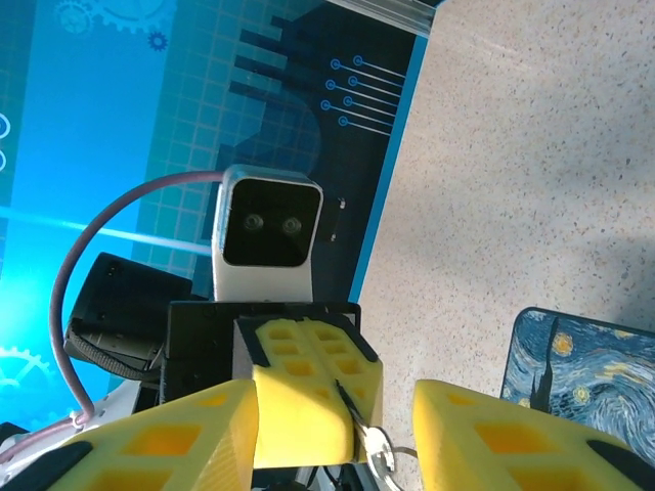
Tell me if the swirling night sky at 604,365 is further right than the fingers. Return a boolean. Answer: true
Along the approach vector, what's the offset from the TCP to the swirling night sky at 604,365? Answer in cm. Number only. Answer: 8.4
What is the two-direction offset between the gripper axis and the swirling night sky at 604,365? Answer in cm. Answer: right: 13.5, down: 6.7
